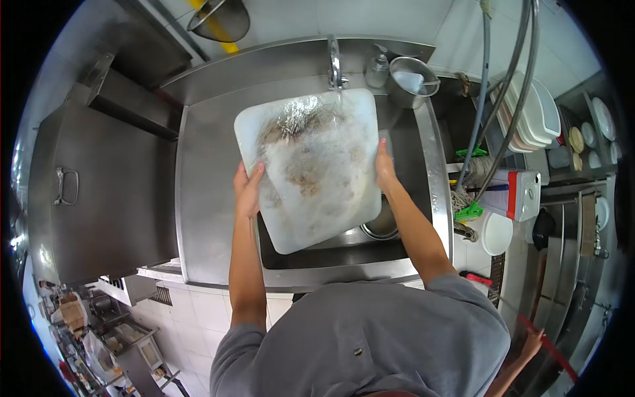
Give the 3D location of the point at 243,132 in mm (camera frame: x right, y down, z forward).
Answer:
(-162, -147, 381)

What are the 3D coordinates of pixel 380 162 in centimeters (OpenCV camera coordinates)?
(15.2, -10.6, 50.0)

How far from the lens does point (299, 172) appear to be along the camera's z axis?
0.47 metres

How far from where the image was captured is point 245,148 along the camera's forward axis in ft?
1.31

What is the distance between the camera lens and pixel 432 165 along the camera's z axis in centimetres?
54.4

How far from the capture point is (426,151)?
54.8cm

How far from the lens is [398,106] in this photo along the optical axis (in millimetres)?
595

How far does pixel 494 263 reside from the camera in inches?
48.90

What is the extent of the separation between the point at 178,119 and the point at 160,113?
8.8cm

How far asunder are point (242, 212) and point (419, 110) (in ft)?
1.98

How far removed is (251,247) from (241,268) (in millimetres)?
54

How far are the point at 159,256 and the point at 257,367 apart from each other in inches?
26.34

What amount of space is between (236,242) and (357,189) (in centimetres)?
34.0

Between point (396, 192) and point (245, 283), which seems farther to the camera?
point (396, 192)

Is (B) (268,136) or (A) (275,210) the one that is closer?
(B) (268,136)

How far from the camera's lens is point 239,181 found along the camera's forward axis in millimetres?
418

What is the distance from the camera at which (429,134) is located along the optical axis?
1.811ft

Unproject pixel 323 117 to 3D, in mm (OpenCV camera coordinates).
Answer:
(5, -195, 431)

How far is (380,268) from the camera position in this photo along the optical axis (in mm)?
541

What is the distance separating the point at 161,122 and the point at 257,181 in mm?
529
